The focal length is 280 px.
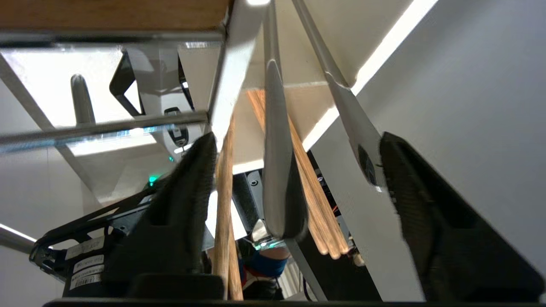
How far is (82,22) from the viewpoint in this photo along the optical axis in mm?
70

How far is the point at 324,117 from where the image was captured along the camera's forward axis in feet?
0.538

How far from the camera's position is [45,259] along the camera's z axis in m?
0.396

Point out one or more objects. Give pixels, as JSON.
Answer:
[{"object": "chopsticks", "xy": [313, 200]}, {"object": "fork", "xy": [279, 171]}]

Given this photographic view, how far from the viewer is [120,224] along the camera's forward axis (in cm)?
39.7

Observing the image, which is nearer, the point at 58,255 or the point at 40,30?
the point at 40,30

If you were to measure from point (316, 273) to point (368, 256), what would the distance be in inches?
5.38

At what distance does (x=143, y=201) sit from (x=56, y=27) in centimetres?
37.3

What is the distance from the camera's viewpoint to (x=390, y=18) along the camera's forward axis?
4.45 inches

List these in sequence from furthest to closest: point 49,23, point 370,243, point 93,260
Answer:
point 93,260, point 370,243, point 49,23

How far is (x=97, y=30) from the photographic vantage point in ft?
0.237

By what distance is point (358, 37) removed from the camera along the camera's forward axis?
12.8 cm

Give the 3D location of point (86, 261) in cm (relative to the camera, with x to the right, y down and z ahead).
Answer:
(-25.6, 14.2, 37.7)

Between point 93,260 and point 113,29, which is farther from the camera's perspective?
point 93,260

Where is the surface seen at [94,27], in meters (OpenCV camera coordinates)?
(-0.047, -0.034, 0.072)

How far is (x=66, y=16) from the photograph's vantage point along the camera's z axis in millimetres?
68

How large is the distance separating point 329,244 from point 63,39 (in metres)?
0.173

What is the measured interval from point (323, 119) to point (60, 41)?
12.8 centimetres
